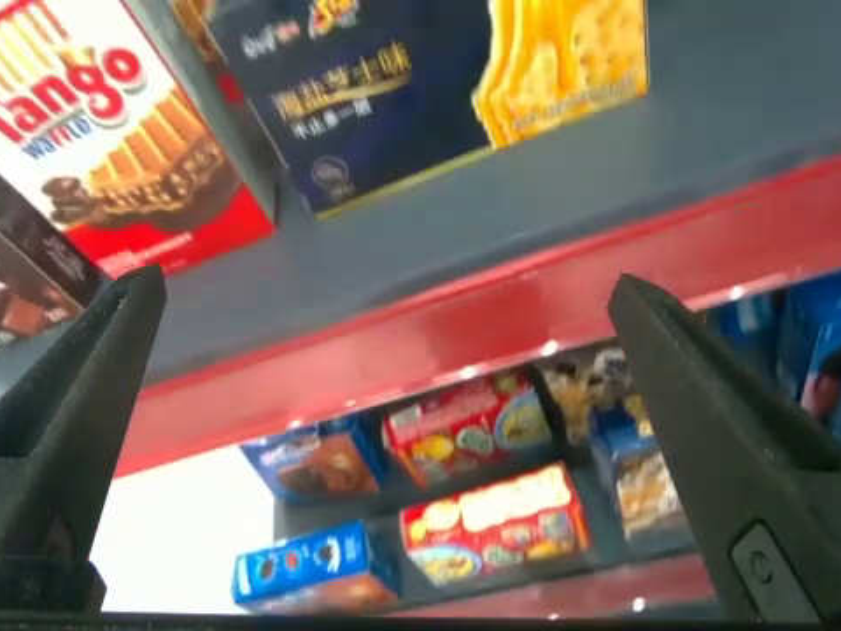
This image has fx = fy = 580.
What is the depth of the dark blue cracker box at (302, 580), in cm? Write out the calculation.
Real size ≈ 14.6 cm
Edges: (233, 597), (388, 559)
Apparent size = √((388 - 233)² + (597 - 559)²) = 160 px
Depth = focal length · real size / apparent size = 580 · 14.6 / 160 = 52.9 cm
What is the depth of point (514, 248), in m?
0.226
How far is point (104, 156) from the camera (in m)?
0.253
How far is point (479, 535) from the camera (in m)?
0.488
